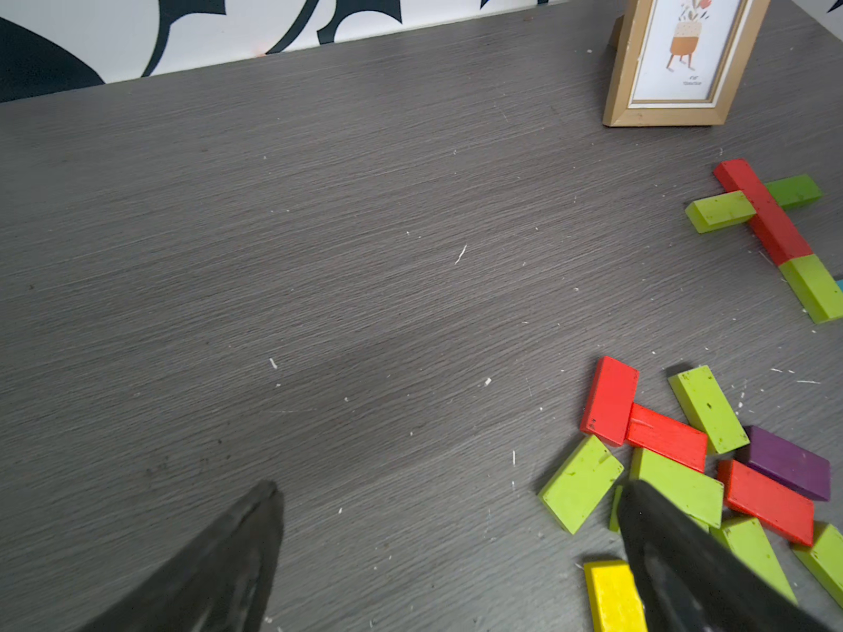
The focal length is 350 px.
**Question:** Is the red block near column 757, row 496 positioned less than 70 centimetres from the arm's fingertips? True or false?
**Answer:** True.

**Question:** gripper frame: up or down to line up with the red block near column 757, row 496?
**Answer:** down

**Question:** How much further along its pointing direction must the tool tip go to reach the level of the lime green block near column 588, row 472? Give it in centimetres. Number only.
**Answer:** 11.2

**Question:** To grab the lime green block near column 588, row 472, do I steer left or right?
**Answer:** right

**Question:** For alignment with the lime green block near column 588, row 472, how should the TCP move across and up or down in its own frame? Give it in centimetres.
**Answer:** right: 10.3, then down: 12.7

